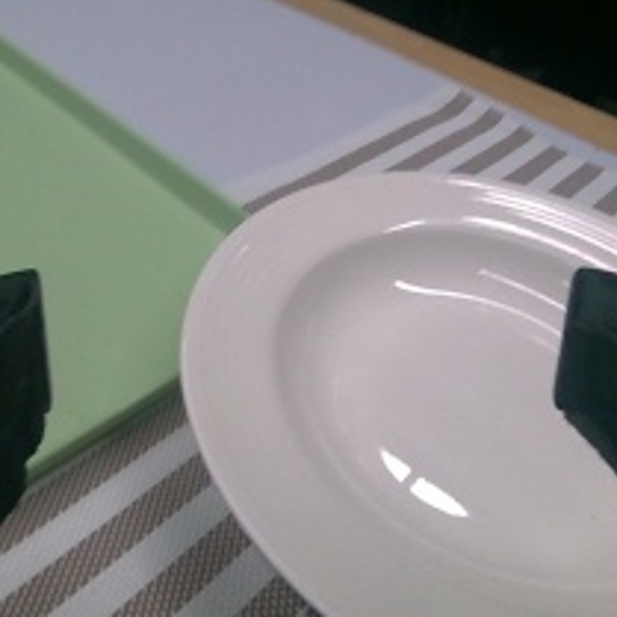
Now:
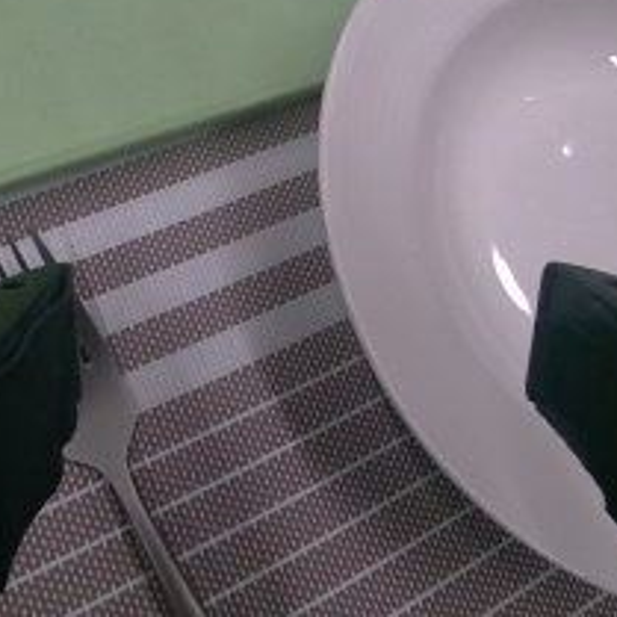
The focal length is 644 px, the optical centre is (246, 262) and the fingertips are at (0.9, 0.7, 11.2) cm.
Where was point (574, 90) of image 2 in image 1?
[387, 314]
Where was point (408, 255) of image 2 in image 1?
[299, 477]
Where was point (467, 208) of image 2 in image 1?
[344, 426]
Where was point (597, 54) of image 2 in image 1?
[390, 286]
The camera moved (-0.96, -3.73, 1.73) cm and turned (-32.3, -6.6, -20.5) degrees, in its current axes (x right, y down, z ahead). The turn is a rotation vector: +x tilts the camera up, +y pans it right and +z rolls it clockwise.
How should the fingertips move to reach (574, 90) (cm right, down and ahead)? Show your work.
Match in image 1: (387, 314)
Lens distortion: small
With the camera's turn undone = (387, 314) rotated by (32.3, 6.6, 20.5) degrees = (526, 0)
Shift in y = 0 - 90 = -90 px
Pixels from centre = 0 - 262 = -262 px
Depth = (focal length * move down - pixels from centre * move ahead) / shift = (644 * (-3.73) - (-262) * 1.73) / (-90) = (-2402.12 - (-453.26)) / (-90) = -1948.86 / (-90) = 21.7 cm
Right of the camera = (x - centre x) * depth / focal length = (574 - 246) * 21.7 / 644 = 11.1 cm
Down from the camera = (y - centre y) * depth / focal length = (90 - 262) * 21.7 / 644 = -5.8 cm
Offset = (right, down, depth) - fingertips = (11.1, -5.8, 21.7) - (0.9, 0.7, 11.2) = (10.2, -6.5, 10.5) cm
Would closing now pinch that exact spot? no
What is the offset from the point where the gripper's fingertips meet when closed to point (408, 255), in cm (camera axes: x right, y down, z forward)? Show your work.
Match in image 1: (299, 477)
Lens distortion: small
With the camera's turn undone = (299, 477) rotated by (32.3, 6.6, 20.5) degrees = (360, 130)
Shift in y = 130 - 255 = -125 px
Pixels from centre = 130 - 262 = -132 px
Depth = (focal length * move down - pixels from centre * move ahead) / shift = (644 * (-3.73) - (-132) * 1.73) / (-125) = (-2402.12 - (-228.36)) / (-125) = -2173.76 / (-125) = 17.4 cm
Right of the camera = (x - centre x) * depth / focal length = (408 - 246) * 17.4 / 644 = 4.4 cm
Down from the camera = (y - centre y) * depth / focal length = (255 - 262) * 17.4 / 644 = -0.2 cm
Offset = (right, down, depth) - fingertips = (4.4, -0.2, 17.4) - (0.9, 0.7, 11.2) = (3.5, -0.9, 6.2) cm
Would closing now pinch that exact spot? no
